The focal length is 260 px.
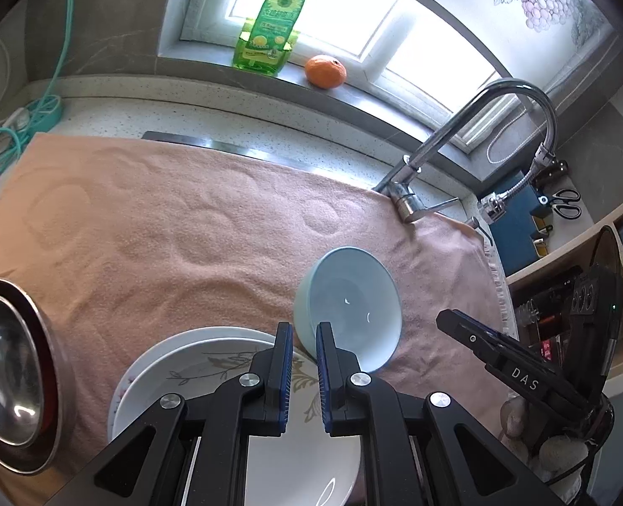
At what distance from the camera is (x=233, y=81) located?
1.180 ft

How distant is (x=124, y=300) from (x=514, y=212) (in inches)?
30.06

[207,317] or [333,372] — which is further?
[207,317]

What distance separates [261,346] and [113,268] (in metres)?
0.156

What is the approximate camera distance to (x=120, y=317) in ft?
0.573

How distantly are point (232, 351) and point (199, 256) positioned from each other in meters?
0.105

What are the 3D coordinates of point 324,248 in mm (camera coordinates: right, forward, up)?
(15, 299, 5)

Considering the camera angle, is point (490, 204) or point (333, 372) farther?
point (490, 204)

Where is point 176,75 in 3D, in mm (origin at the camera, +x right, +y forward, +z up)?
(-229, 324, 311)

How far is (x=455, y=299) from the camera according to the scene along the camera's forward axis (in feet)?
1.196

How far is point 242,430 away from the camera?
0.058 m

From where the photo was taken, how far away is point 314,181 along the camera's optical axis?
1.135ft

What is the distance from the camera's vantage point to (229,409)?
0.061 metres

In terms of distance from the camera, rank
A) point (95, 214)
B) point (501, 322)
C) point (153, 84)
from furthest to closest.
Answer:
1. point (501, 322)
2. point (153, 84)
3. point (95, 214)

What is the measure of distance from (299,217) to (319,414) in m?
0.215

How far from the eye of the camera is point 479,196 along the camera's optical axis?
1.999 ft

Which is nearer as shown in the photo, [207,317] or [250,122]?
[207,317]

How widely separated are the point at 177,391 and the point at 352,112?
492 mm

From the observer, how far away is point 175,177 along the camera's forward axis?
0.258m

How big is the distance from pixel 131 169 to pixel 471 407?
0.570m

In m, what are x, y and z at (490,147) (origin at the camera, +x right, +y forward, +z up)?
(0.497, 0.548, 0.296)

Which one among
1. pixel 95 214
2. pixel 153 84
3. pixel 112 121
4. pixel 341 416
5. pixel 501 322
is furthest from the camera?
pixel 501 322

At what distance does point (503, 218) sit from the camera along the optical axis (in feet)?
1.734
